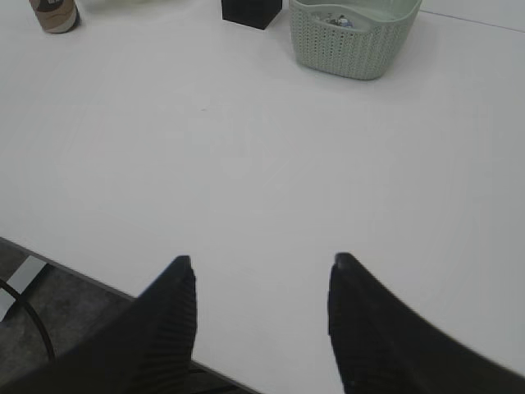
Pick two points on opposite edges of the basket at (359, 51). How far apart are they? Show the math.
Physical size ~ 13.7 cm
Edge pixels: (292, 39), (404, 39)
Apparent size = 404 - 292 = 112 px
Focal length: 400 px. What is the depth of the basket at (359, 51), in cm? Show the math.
Distance from the camera = focal length * physical size / apparent size = 400 * 13.7 / 112 = 48.9 cm
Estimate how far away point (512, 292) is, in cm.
34.8
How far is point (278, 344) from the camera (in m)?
0.322
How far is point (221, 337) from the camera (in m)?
0.326
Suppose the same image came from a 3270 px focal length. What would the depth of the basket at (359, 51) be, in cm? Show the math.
Distance from the camera = focal length * physical size / apparent size = 3270 * 13.7 / 112 = 400.0 cm
